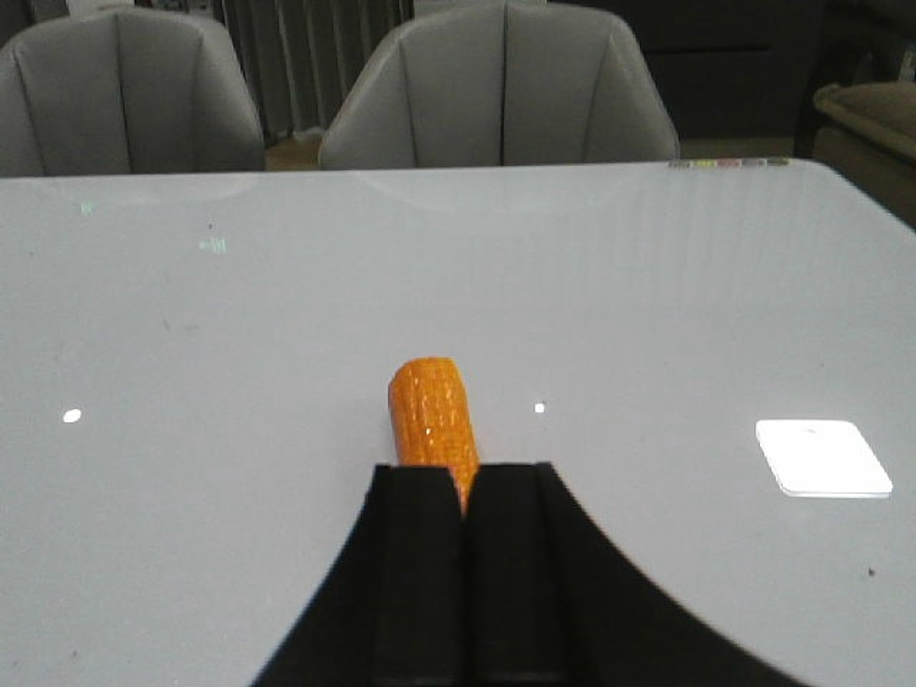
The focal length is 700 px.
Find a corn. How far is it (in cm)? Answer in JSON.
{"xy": [427, 401], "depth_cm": 36.9}
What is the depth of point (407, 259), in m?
0.64
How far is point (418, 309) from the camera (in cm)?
54.9
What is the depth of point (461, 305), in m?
0.55
